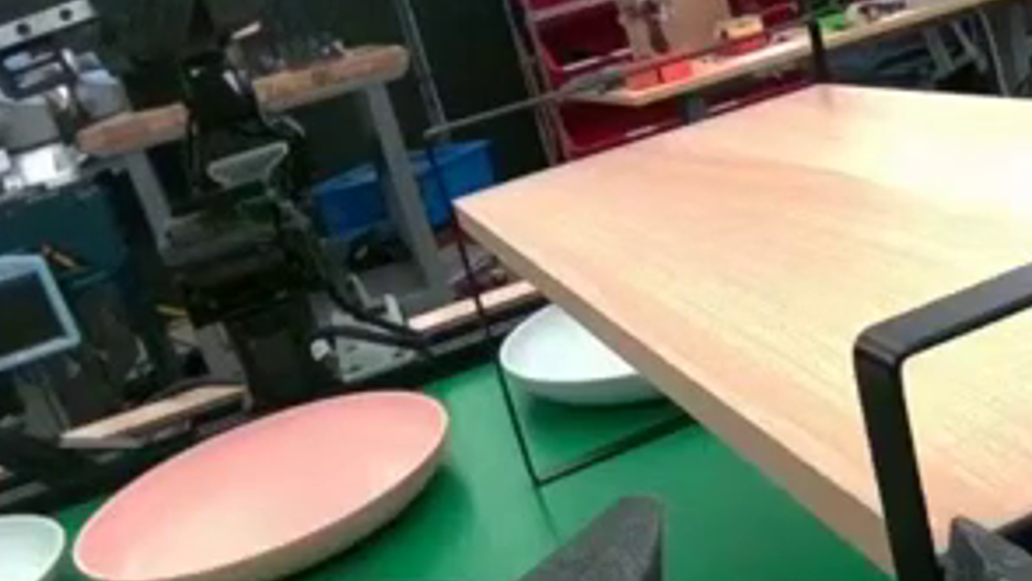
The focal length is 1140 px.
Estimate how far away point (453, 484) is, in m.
0.553
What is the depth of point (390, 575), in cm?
48.5
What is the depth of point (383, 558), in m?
0.500
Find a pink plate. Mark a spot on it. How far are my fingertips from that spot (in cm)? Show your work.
Where the fingertips would meet: pixel (791, 536), depth ≈ 10.9 cm
Pink plate: pixel (274, 495), depth ≈ 58.9 cm
Forward = object depth − fingertip depth = 58.9 − 10.9 = 48.0 cm
Right of the fingertips ≈ -22.1 cm
Down from the fingertips ≈ 6.1 cm
Straight-line distance = √(forward² + right² + down²) = √(48.0² + (-22.1)² + 6.1²) = 53.2 cm
